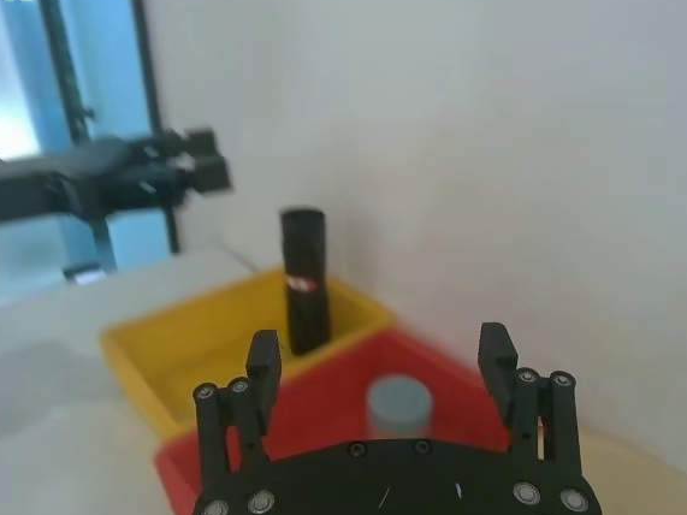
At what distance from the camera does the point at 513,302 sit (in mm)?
382

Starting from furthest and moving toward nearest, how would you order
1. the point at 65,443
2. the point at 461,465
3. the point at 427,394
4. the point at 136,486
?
1. the point at 65,443
2. the point at 136,486
3. the point at 427,394
4. the point at 461,465

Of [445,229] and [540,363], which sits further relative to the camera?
[445,229]

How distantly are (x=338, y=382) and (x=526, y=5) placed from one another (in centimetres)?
33.7

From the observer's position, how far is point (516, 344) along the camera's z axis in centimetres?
39.0

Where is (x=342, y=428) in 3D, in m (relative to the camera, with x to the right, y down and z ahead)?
(-0.001, 0.159, 0.439)

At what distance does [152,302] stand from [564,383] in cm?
59.3

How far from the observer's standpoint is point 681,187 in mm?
264

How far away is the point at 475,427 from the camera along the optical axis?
1.318 feet

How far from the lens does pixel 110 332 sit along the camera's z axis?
46.5 centimetres

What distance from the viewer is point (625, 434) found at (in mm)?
335

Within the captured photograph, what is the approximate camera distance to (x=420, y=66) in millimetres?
392

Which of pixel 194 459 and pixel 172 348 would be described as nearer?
pixel 194 459

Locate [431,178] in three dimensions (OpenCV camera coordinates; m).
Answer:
(0.077, -0.069, 0.413)

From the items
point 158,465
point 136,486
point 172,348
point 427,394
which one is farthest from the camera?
point 172,348

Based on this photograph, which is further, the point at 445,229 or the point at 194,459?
the point at 445,229

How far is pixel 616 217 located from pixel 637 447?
0.552 ft

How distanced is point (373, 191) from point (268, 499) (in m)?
0.390

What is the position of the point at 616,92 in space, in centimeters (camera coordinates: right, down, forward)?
(16.5, -10.0, 27.7)

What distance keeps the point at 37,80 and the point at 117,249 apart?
1.955ft

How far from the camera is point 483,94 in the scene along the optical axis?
1.158 ft

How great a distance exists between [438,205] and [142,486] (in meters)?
0.343

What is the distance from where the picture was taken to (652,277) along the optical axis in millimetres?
293
